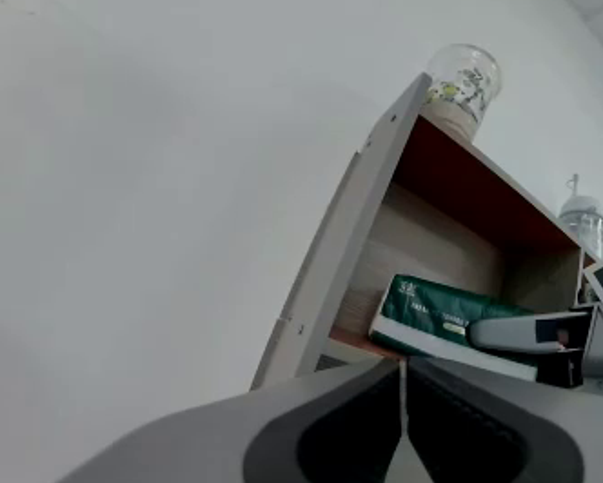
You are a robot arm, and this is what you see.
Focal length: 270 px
**Question:** So how far away from us is the pack in this picture? [millimeters]
(Use "skip" if it's out of view.)
**Answer:** approximately 224 millimetres

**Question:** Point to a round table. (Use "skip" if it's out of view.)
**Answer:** skip

